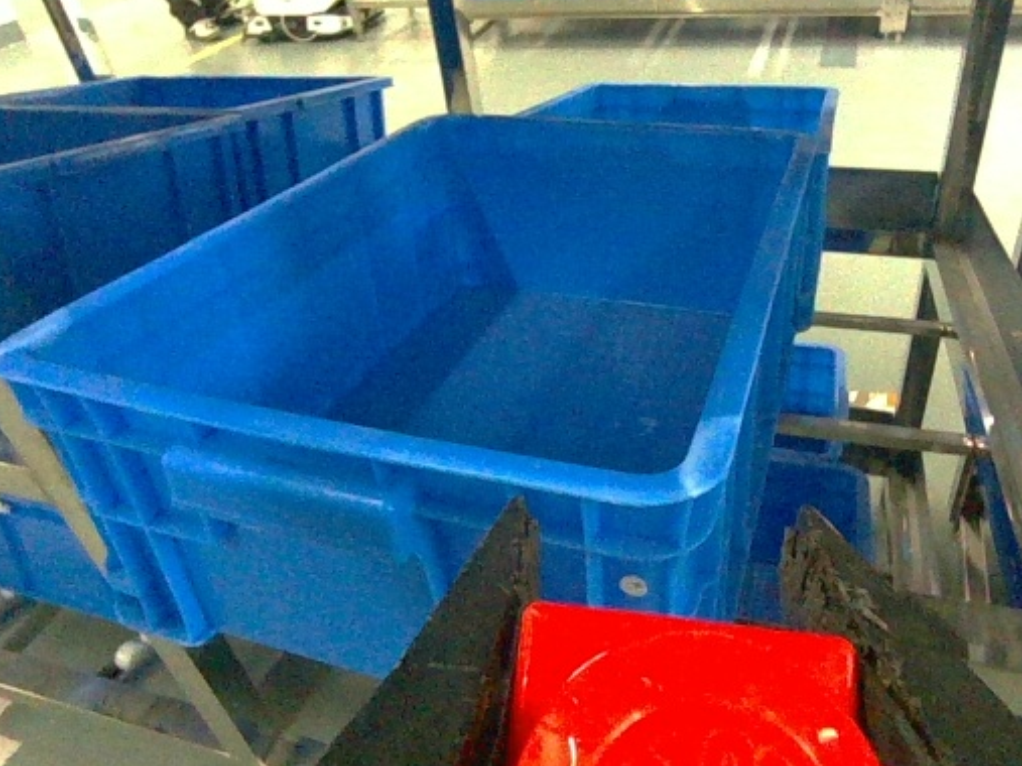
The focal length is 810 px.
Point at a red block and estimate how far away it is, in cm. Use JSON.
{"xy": [684, 728], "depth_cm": 6.8}
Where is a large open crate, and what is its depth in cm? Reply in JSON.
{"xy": [452, 345], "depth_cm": 67.1}
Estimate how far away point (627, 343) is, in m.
0.659
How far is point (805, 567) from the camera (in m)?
0.090
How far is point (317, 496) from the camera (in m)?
0.289
